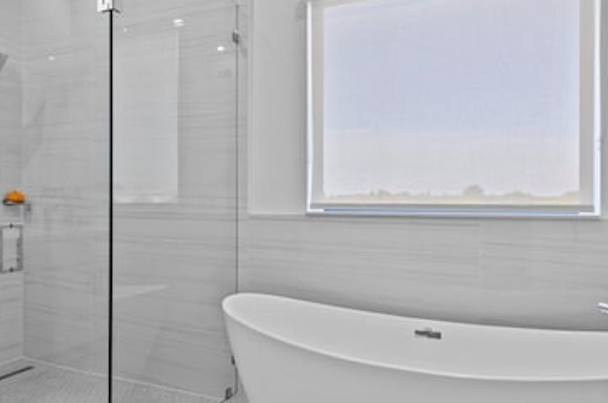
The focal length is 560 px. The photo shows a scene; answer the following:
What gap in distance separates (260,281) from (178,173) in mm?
733

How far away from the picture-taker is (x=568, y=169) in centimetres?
235

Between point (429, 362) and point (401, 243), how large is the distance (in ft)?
1.63

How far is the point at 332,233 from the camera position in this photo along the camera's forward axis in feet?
8.78

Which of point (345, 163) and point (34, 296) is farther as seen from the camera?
point (345, 163)

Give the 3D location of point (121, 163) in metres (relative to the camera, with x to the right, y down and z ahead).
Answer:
(-0.70, -0.15, 2.06)

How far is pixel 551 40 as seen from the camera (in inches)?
92.6

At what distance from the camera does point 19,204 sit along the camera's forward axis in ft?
7.01

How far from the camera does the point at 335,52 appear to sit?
2.68 metres

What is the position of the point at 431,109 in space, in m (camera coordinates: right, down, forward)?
(0.55, -0.41, 2.54)

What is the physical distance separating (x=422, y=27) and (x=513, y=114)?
0.54 meters

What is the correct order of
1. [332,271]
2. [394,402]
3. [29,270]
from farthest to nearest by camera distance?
[332,271] → [29,270] → [394,402]

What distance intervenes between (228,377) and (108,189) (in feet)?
4.15

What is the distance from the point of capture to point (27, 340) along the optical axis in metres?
2.16

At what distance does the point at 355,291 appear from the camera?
263cm

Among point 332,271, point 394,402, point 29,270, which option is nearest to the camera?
point 394,402

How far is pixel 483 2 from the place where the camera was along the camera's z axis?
2440 mm

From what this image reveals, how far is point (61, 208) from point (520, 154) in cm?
187

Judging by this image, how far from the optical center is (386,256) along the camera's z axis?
2.58m

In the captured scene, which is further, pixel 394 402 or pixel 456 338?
pixel 456 338

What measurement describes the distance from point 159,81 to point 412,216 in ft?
4.09

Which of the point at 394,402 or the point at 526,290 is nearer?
the point at 394,402

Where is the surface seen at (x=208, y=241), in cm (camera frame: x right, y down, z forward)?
(-46, 19, 266)
